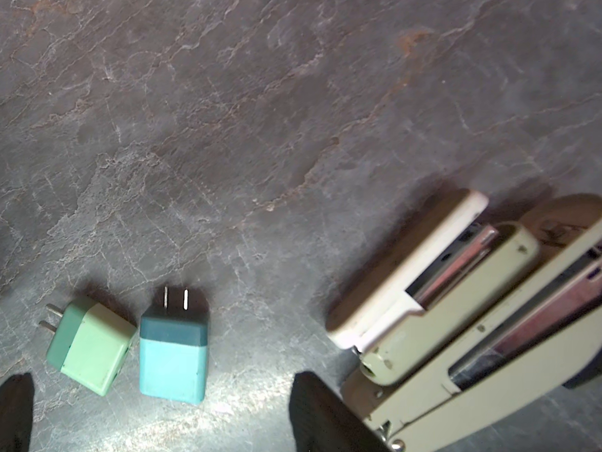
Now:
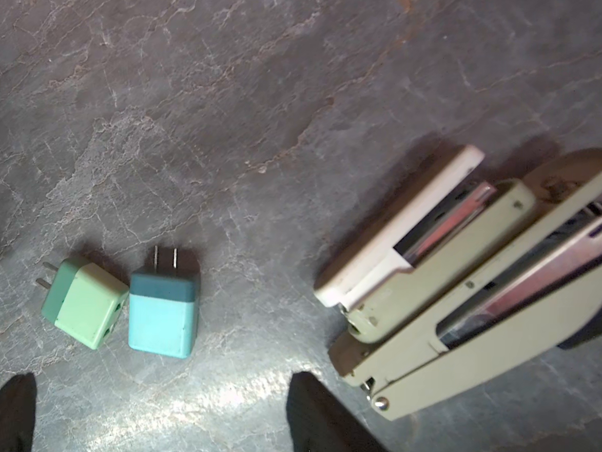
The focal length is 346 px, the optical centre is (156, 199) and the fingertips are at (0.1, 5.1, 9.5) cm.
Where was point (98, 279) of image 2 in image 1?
[106, 322]
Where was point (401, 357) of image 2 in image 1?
[415, 399]
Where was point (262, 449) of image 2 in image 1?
out of view
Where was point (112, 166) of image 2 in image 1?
[117, 202]
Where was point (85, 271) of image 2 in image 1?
[92, 315]
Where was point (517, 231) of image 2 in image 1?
[523, 275]
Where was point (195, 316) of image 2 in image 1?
[207, 359]
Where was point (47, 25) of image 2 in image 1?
[47, 57]
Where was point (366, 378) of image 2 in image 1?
[383, 421]
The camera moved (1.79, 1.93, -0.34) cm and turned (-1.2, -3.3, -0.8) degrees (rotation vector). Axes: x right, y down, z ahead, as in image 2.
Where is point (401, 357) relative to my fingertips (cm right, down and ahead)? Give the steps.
In image 1: (415, 399)
Lens distortion: small
Corrected for the turn = (415, 399) rotated by (1.2, 3.3, 0.8) degrees = (441, 402)
Shift in y = 402 − 357 = 45 px
Pixels from centre = 402 − 199 = 203 px
Depth = (focal length × move down − pixels from centre × move ahead) / shift = (346 × 1.93 − 203 × (-0.34)) / 45 = (667.78 − (-69.02)) / 45 = 736.8 / 45 = 16.4 cm
Right of the camera ≈ 11.6 cm
Down from the camera ≈ 7.0 cm
From the fingertips = (right, down, depth) − fingertips = (11.6, 7.0, 16.4) − (0.1, 5.1, 9.5) = (11.5, 1.9, 6.9) cm
If I closed now, would that point be between the fingertips? no
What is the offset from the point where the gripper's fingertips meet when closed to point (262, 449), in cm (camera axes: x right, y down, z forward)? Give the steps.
In image 1: out of view, so can't triangulate
Estimated depth ≈ 21.4 cm
Right of the camera ≈ 6.6 cm
Down from the camera ≈ 14.5 cm
From the fingertips = (right, down, depth) − fingertips = (6.6, 14.5, 21.4) − (0.1, 5.1, 9.5) = (6.5, 9.4, 11.9) cm
If I closed now, would that point be between the fingertips? no
